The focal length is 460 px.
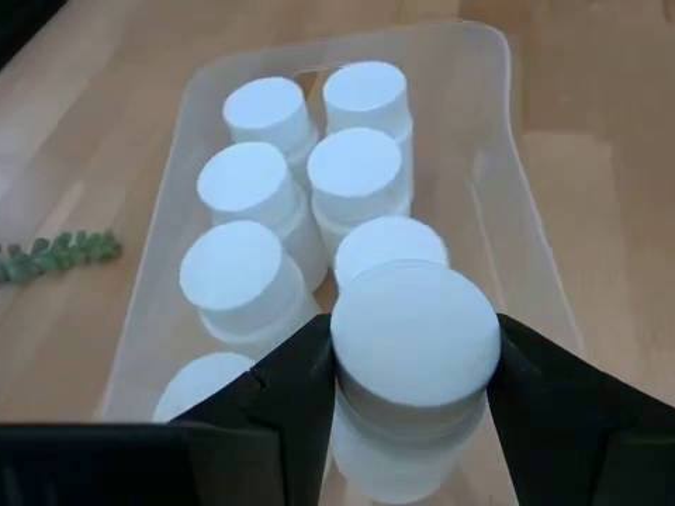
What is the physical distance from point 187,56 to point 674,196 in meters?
0.35

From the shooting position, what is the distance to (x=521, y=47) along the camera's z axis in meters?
0.32

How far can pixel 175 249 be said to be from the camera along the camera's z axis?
25.6 centimetres

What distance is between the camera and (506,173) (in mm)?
252

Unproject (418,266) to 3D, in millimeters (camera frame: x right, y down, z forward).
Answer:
(18, 3, 103)

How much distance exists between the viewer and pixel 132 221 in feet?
0.90

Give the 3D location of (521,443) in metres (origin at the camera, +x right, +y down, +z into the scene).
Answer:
(0.034, 0.035, 0.082)

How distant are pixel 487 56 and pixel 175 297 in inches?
7.57

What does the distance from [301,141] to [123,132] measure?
0.630ft

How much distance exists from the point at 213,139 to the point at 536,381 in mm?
176

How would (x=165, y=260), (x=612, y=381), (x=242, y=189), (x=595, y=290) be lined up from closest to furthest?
(x=612, y=381), (x=242, y=189), (x=595, y=290), (x=165, y=260)

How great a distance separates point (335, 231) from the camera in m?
0.17

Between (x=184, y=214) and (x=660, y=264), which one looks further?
(x=184, y=214)

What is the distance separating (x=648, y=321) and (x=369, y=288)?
0.16 meters

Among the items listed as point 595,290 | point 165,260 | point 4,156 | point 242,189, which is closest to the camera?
point 242,189

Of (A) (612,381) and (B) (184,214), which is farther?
(B) (184,214)

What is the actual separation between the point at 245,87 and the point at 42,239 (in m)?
0.15

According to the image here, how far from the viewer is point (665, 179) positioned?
0.23 m

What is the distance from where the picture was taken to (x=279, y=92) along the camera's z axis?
20.0 cm

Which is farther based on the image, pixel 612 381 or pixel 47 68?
pixel 47 68

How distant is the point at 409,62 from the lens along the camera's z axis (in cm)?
21.3

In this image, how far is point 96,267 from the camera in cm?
25.8

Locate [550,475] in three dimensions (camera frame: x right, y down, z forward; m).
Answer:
(0.034, 0.036, 0.071)
